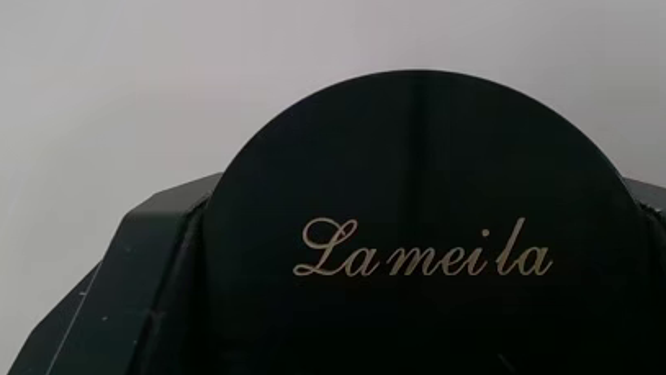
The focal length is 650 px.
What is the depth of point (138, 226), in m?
0.073
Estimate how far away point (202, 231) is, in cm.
7.6
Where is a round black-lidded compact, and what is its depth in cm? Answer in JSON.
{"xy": [431, 287], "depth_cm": 6.9}
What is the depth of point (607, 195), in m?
0.073
